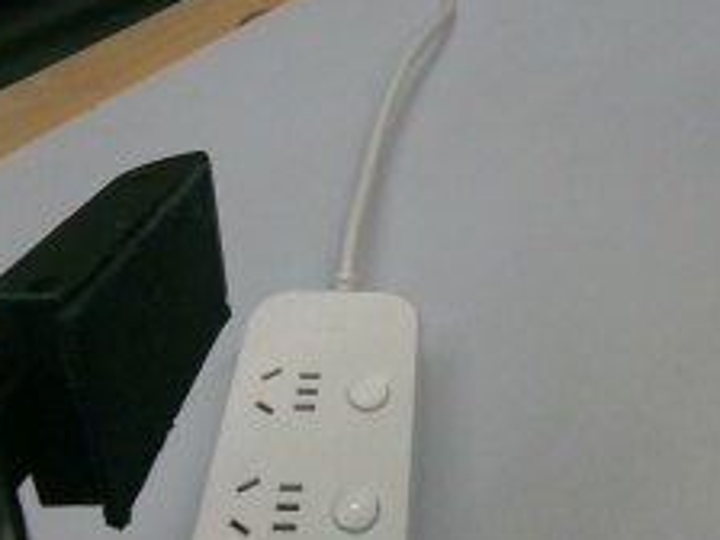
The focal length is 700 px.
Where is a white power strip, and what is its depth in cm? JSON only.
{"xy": [303, 525], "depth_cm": 22.0}
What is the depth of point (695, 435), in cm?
26.9
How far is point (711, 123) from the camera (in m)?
0.397
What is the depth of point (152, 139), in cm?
40.0
